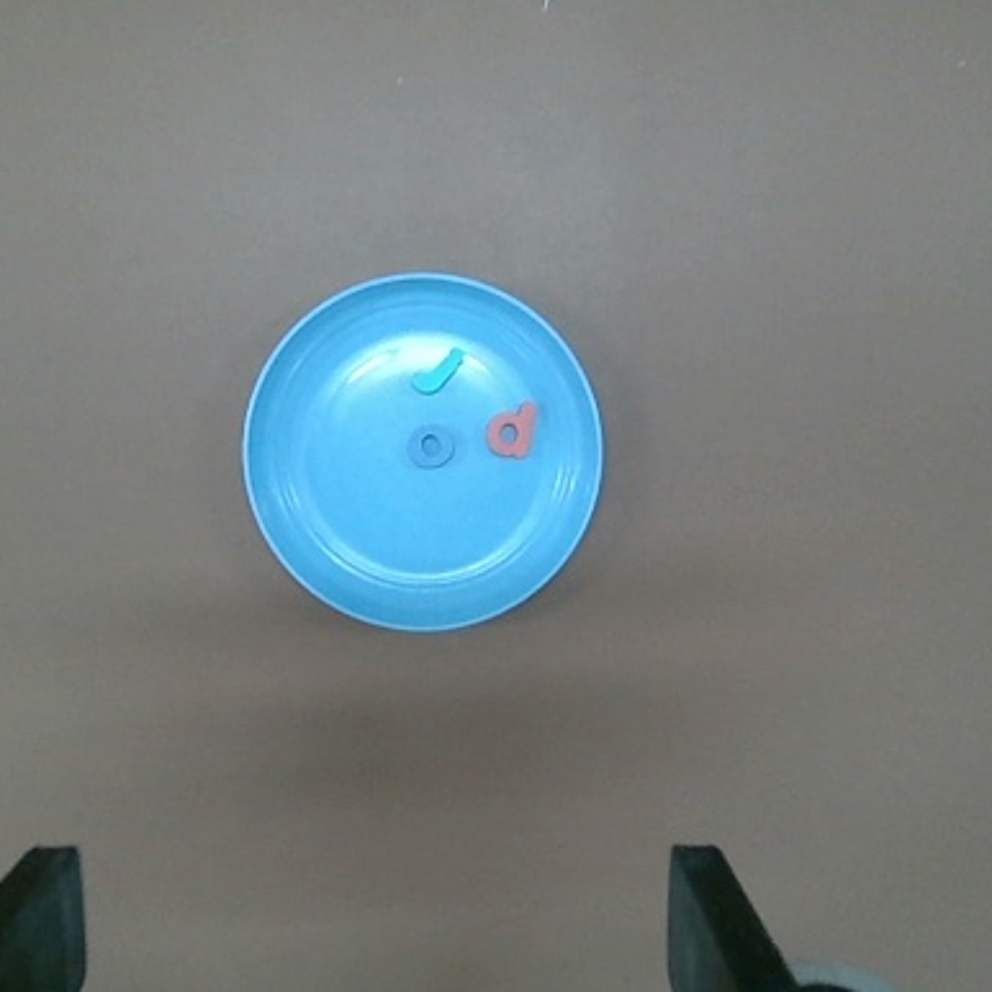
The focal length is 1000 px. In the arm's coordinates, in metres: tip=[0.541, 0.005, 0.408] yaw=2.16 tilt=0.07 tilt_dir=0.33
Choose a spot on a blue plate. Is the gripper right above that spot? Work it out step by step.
Blue plate: at (425, 448)
Where the gripper would land: (436, 492)
Error right in the picture ≈ -0.006 m
Error up in the picture ≈ 0.025 m
Picture right, in the arm's axes = (cos(yaw), sin(yaw)) = (cos(2.16), sin(2.16)) = (-0.556, 0.831)
Picture up, in the arm's axes = (-sin(yaw), cos(yaw)) = (-0.831, -0.556)
Move = error right × picture right + error up × picture up = -0.006 × (-0.556, 0.831) + 0.025 × (-0.831, -0.556) = (-0.017, -0.019) m
Goal = tip + move = (0.541, 0.005) + (-0.017, -0.019) = (0.524, -0.014) m
Length of the move = √((-0.017)² + (-0.019)²) = 0.025 m
Lined up (within 0.02 m)? 0.025 ≥ 0.02, so no
